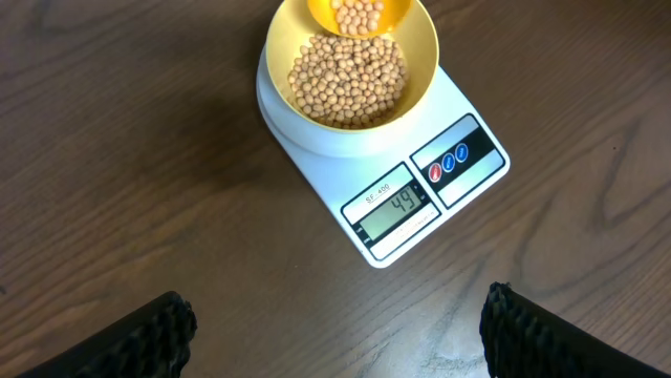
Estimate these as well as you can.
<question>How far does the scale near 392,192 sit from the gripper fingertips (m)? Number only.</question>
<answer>0.195</answer>
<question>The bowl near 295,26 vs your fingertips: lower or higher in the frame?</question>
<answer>Higher</answer>
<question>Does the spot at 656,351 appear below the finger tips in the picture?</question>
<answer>Yes</answer>
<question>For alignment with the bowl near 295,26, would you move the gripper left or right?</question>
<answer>left</answer>
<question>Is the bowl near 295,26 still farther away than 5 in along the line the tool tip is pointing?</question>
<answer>Yes</answer>
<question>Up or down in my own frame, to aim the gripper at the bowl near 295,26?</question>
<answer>up</answer>
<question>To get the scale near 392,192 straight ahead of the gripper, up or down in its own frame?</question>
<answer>down</answer>
